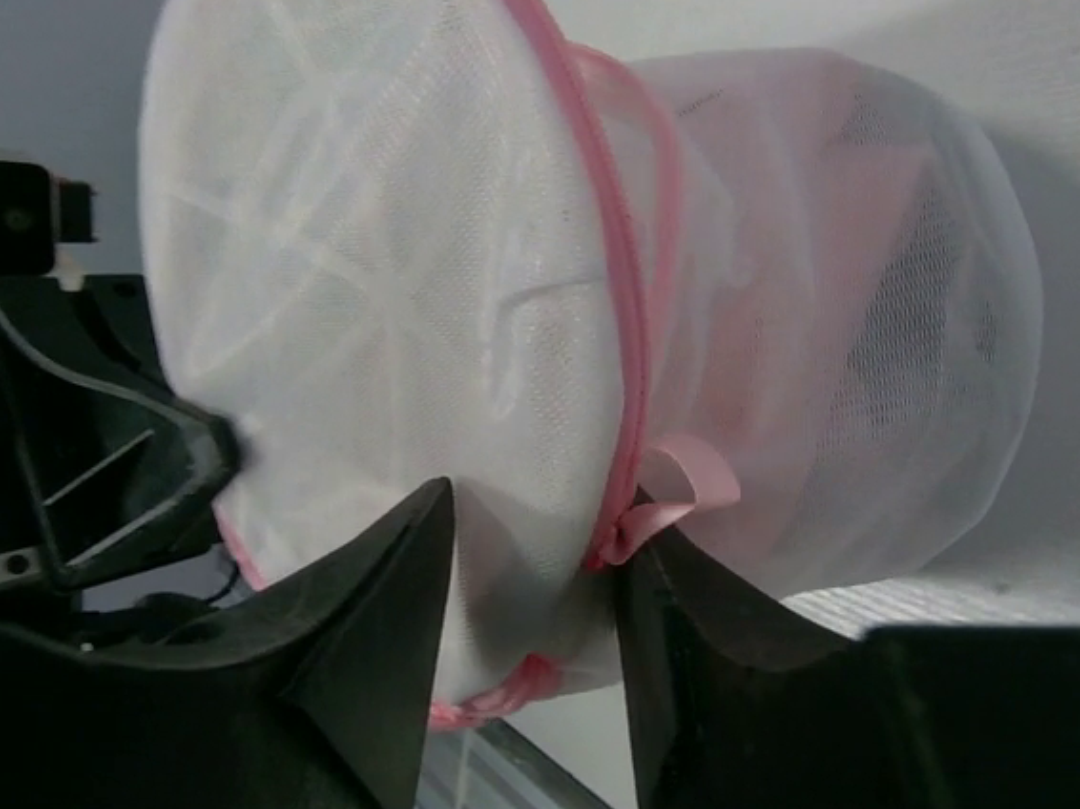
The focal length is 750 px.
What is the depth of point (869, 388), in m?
0.165
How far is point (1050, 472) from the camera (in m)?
0.198
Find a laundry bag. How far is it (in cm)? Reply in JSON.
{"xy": [489, 254], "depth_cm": 11.9}
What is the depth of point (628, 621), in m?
0.109
